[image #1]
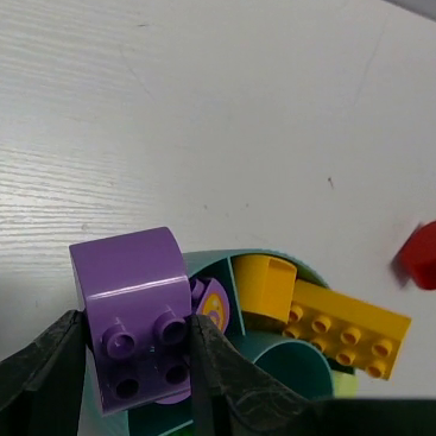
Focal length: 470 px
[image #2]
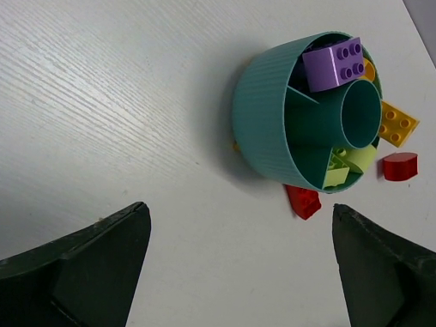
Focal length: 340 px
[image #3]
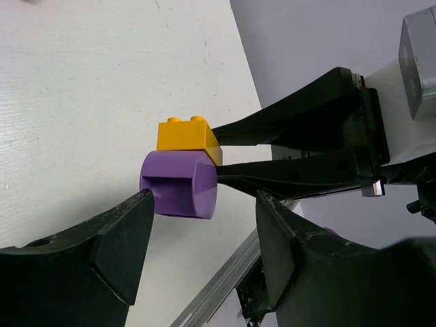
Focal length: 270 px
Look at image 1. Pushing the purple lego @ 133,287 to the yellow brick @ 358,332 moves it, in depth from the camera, farther
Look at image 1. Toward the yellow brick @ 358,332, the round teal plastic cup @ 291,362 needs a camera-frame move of 3.4 cm right, 1.5 cm up and 0.4 cm back.
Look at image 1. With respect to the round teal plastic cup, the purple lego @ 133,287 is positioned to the left in the frame.
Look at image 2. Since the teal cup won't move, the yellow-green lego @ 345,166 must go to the left in the image to meet it.
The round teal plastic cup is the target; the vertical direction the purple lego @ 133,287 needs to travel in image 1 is down.
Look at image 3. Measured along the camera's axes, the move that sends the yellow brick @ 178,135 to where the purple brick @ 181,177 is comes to 0.5 cm right, 2.5 cm down and 2.4 cm back.
